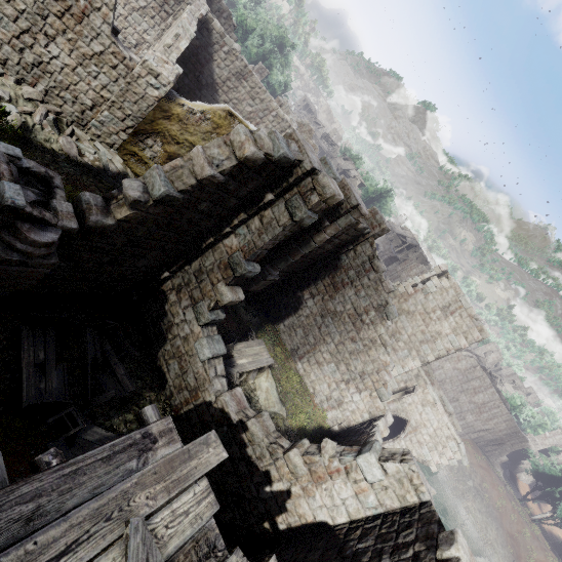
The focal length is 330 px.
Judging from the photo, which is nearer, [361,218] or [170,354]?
[170,354]

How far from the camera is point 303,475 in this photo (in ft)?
28.7

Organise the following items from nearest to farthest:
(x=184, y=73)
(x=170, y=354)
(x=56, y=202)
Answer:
(x=56, y=202)
(x=170, y=354)
(x=184, y=73)

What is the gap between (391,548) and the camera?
6405 mm

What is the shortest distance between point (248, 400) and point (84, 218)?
9.81 meters

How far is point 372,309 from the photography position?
56.0 ft

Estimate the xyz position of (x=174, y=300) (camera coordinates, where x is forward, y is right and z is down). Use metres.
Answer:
(11.03, -3.47, 0.67)

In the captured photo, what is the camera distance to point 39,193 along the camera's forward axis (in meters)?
6.74

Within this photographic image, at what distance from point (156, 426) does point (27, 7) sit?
15.8 m

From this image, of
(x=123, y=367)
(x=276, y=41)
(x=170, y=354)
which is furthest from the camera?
(x=276, y=41)

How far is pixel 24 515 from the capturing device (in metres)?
2.49

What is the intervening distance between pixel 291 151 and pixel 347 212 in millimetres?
4850

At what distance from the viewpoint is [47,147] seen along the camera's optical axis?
13580 mm

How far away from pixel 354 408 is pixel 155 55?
1865 cm

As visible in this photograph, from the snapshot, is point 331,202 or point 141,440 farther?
point 331,202

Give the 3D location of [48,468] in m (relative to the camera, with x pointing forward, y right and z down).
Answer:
(2.76, -1.88, 1.53)

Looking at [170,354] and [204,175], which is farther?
[170,354]

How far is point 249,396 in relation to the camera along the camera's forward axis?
47.0ft

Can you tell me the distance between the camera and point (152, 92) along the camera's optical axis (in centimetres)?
1397

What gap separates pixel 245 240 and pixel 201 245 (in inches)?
56.5

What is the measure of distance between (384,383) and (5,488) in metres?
16.4

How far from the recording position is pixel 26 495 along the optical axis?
2562mm

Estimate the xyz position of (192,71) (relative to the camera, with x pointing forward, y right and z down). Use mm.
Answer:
(22239, -5778, -13823)
